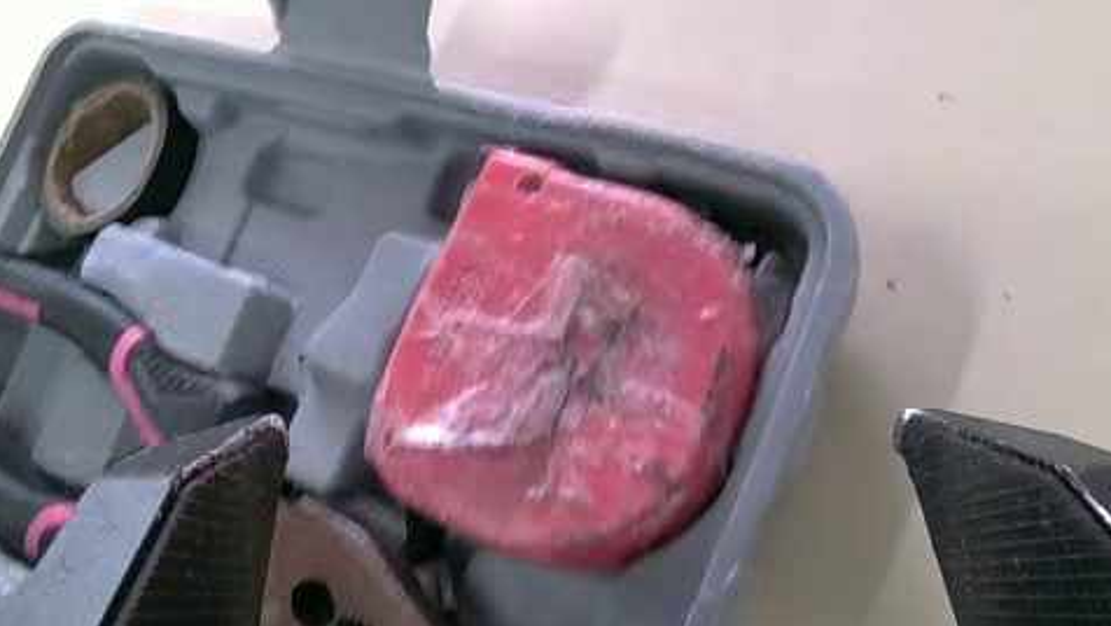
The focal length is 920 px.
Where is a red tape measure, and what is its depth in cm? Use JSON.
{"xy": [561, 384], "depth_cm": 12.7}
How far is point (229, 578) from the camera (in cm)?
8.4
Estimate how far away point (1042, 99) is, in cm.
12.1
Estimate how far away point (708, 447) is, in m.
0.12
